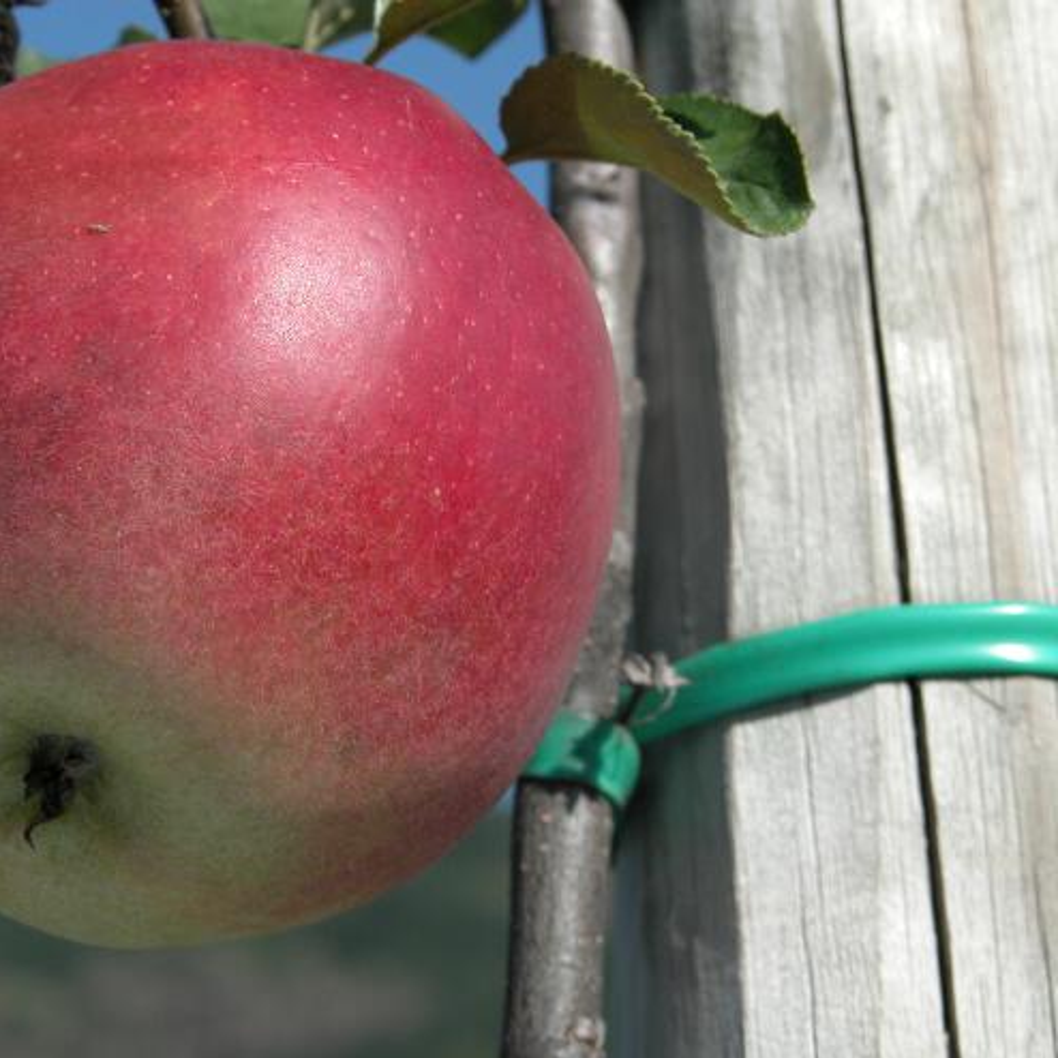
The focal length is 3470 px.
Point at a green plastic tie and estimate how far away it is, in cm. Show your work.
Pixel: (590, 757)
Edges: (540, 744), (639, 774)
Size in the image = sqrt((639 - 540)^2 + (774 - 744)^2) = 103 px
Actual size ≈ 1.1 cm
Depth = focal length * actual size / size in the image = 3470 * 1.1 / 103 = 37.1 cm
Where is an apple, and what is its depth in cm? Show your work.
Pixel: (189, 487)
Edges: (61, 930), (324, 63)
Size in the image = sqrt((324 - 61)^2 + (930 - 63)^2) = 906 px
Actual size ≈ 8.1 cm
Depth = focal length * actual size / size in the image = 3470 * 8.1 / 906 = 31.0 cm
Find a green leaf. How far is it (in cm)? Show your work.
Pixel: (662, 140)
Edges: (508, 93), (808, 189)
Size in the image = sqrt((808 - 508)^2 + (189 - 93)^2) = 315 px
Actual size ≈ 3.1 cm
Depth = focal length * actual size / size in the image = 3470 * 3.1 / 315 = 34.1 cm
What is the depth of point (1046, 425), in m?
0.36
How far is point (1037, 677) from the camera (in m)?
0.35
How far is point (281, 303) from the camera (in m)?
0.31
